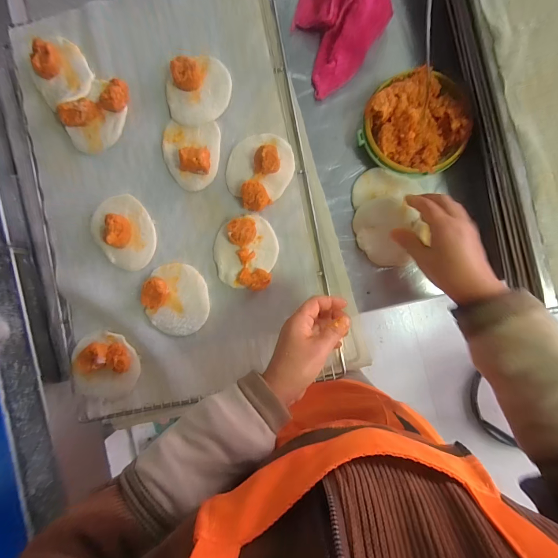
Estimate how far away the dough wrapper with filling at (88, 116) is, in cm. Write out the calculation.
Endpoints: (65, 130), (128, 88)
Real span ≈ 10.7 cm
Span in pixels = sqrt((128 - 65)^2 + (130 - 88)^2) = 76 px
Focal length ≈ 300 px
Depth = focal length * real span / span in pixels = 300 * 10.7 / 76 = 42.2 cm
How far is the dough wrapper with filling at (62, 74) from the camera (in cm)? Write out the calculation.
Endpoints: (35, 37), (69, 102)
Real span ≈ 10.4 cm
Span in pixels = sqrt((69 - 35)^2 + (102 - 37)^2) = 73 px
Depth = focal length * real span / span in pixels = 300 * 10.4 / 73 = 42.7 cm
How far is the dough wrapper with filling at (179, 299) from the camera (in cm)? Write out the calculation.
Endpoints: (175, 262), (175, 336)
Real span ≈ 10.2 cm
Span in pixels = 336 - 262 = 74 px
Depth = focal length * real span / span in pixels = 300 * 10.2 / 74 = 41.4 cm
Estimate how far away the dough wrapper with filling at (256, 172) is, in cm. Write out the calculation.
Endpoints: (260, 134), (260, 211)
Real span ≈ 10.5 cm
Span in pixels = 211 - 134 = 77 px
Depth = focal length * real span / span in pixels = 300 * 10.5 / 77 = 40.9 cm
